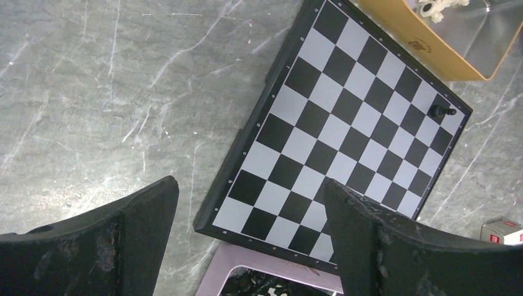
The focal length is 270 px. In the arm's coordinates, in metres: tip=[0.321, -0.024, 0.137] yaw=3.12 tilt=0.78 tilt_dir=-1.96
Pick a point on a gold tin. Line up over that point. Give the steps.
Gold tin: at (426, 46)
Where the gripper would land: (212, 145)
Offset right in the picture: about 0.240 m
Offset up in the picture: about 0.108 m
Picture right, in the arm's axes = (cos(yaw), sin(yaw)) = (cos(3.12), sin(3.12)) = (-1.000, 0.022)
Picture up, in the arm's axes = (-sin(yaw), cos(yaw)) = (-0.022, -1.000)
Move = offset right * picture right + offset up * picture up = 0.240 * (-1.000, 0.022) + 0.108 * (-0.022, -1.000) = (-0.242, -0.103) m
Goal = tip + move = (0.321, -0.024) + (-0.242, -0.103) = (0.079, -0.127) m
Distance to move = sqrt((-0.242)^2 + (-0.103)^2) = 0.263 m
Lined up already (within 0.02 m)? 0.263 >= 0.02, so no
